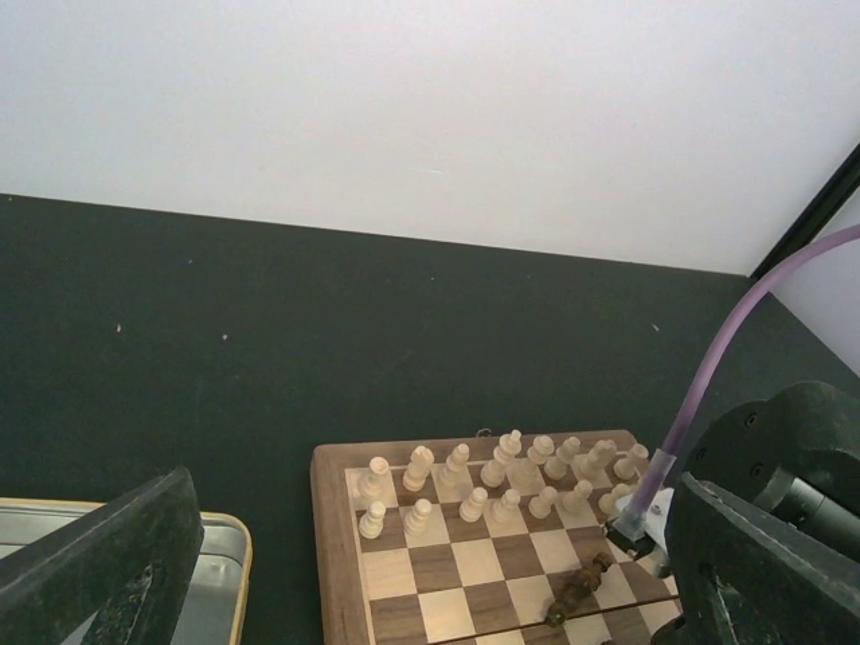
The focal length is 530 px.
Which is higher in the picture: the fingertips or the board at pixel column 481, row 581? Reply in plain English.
The fingertips are higher in the picture.
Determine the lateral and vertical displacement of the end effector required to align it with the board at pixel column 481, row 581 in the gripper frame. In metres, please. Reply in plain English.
Aligning the claw with the board at pixel column 481, row 581 in the gripper's frame takes 0.029 m right and 0.226 m down.
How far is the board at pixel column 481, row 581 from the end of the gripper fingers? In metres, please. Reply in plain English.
Straight-line range from the fingertips to the board at pixel column 481, row 581: 0.281 m.
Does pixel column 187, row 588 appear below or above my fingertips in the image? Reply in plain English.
In the image, pixel column 187, row 588 is below the fingertips.
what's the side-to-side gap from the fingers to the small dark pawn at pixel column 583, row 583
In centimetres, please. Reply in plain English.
The lateral move that lines the hand up with the small dark pawn at pixel column 583, row 583 is 9.6 cm right.
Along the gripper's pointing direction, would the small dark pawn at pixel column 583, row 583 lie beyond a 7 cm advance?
Yes
